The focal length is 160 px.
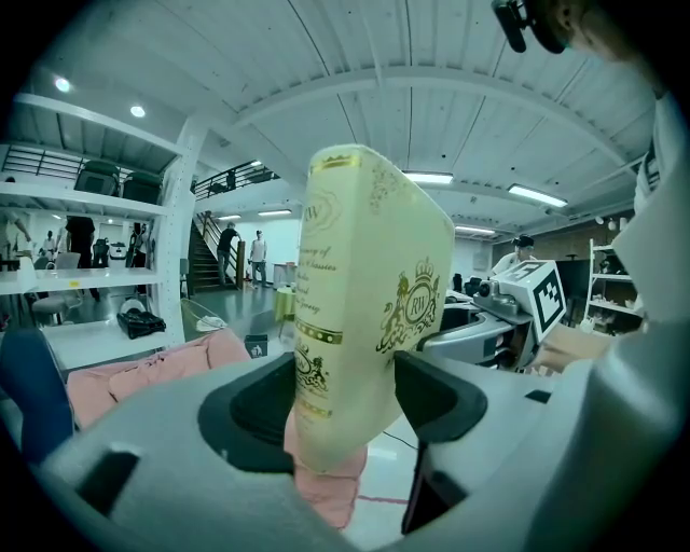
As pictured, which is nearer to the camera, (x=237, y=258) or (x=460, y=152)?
(x=460, y=152)

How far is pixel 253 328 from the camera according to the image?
2.146 m

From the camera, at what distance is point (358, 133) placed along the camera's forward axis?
168.9cm

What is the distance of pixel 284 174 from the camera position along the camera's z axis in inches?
94.25

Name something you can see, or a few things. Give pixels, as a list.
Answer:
- book (367, 291)

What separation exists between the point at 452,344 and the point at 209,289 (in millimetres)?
4298

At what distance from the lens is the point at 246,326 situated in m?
2.026

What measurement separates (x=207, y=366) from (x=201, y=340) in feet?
0.357

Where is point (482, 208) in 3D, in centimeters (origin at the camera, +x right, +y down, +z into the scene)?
(342.7, -163.6, 315.9)

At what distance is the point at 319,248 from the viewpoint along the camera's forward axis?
67mm

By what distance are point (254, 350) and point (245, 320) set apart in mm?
665

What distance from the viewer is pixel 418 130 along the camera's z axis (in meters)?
1.495

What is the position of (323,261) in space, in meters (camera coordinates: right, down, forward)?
(-0.008, -0.005, 0.066)

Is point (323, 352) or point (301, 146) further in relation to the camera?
point (301, 146)

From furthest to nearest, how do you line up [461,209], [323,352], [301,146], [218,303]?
[461,209], [218,303], [301,146], [323,352]

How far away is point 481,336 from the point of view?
0.335 ft

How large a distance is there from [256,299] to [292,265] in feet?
4.516

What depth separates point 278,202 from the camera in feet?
13.549
